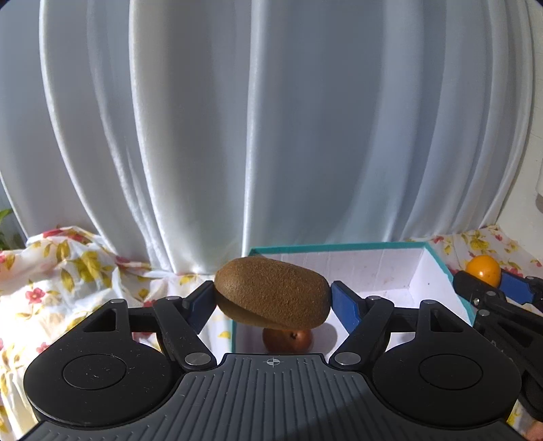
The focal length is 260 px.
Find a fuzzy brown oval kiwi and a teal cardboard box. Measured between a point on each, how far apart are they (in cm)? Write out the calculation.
Fuzzy brown oval kiwi: at (272, 296), depth ≈ 12.7 cm
Teal cardboard box: at (438, 260), depth ≈ 32.3 cm
Offset in the image plane ≈ 25.2 cm
Depth offset = 32.3 - 12.7 = 19.6 cm
Distance = √(offset in the image plane² + depth offset²) = √(25.2² + 19.6²) = 31.9 cm
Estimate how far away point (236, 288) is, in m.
0.128
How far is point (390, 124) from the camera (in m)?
0.367
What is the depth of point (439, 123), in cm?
36.9
